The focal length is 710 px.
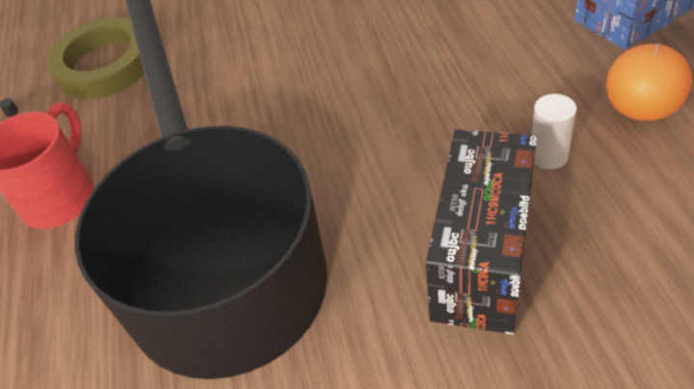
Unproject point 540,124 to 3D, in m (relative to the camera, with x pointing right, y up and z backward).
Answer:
(0.153, 0.055, -0.570)

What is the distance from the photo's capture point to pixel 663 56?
23.08 inches

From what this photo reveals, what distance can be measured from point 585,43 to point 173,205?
42.2 cm

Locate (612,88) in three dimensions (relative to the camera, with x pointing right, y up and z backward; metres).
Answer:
(0.222, 0.089, -0.606)

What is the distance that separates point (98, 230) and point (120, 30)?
33.9cm

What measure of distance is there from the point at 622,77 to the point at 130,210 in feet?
1.36

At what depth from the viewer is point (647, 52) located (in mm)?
592

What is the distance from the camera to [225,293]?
55.5cm

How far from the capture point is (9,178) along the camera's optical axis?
1.897 ft

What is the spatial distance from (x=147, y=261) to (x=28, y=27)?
0.43 metres

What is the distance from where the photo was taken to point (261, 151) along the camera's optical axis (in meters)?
0.55

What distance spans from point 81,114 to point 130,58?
0.257ft

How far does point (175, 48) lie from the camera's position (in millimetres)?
781

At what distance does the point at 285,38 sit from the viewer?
767 mm

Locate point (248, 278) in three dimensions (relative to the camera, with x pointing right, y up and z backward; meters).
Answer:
(-0.079, -0.068, -0.561)

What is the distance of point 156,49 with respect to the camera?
59.6 cm

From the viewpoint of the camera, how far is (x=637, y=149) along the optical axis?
0.60 meters

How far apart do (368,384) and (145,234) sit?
0.742 ft
